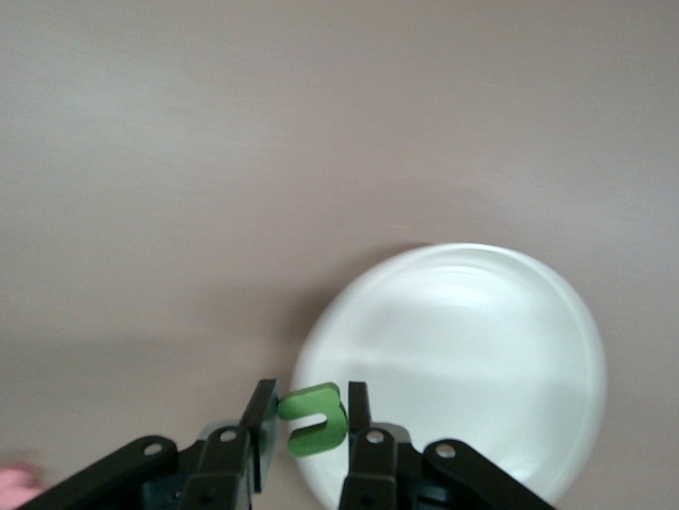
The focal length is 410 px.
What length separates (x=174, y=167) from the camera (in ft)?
0.780

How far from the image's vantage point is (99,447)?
0.245m

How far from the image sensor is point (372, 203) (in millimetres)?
259

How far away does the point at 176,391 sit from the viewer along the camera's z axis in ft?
0.819

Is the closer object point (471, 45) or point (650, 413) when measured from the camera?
point (471, 45)

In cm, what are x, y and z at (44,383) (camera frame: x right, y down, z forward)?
(-17.4, 7.3, 23.7)

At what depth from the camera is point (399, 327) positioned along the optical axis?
262 mm

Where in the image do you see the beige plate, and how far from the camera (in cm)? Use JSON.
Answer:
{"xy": [476, 341], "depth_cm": 27.3}

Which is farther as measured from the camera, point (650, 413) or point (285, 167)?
point (650, 413)

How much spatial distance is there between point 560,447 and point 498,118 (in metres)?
0.226

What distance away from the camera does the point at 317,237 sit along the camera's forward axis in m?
0.255

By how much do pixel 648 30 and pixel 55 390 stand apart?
446mm

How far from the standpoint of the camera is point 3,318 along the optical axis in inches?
9.05

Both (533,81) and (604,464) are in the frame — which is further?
(604,464)

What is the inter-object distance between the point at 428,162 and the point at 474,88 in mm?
57

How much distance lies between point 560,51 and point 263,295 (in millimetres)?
252

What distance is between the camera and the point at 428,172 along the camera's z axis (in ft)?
0.862

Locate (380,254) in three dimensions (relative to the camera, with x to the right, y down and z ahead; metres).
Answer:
(0.024, -0.001, 0.262)
